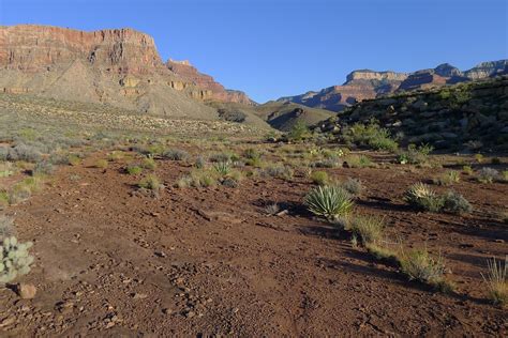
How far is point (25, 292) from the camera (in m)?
5.020
